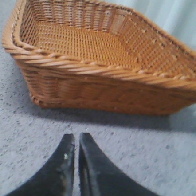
Compared with the jaws, is the brown wicker basket located at (111, 84) on the left or the right?
A: left
B: right
B: right

find the forward offset of the brown wicker basket located at (111, 84) from the fingertips along the tool axis
A: 8.5 cm
B: 5.2 cm
C: 14.0 cm
D: 22.8 cm
A: 8.5 cm

On the wrist camera, does the arm need to shift up or down to be pointed dead at the brown wicker basket located at (111, 84)?
A: up
B: down
A: up

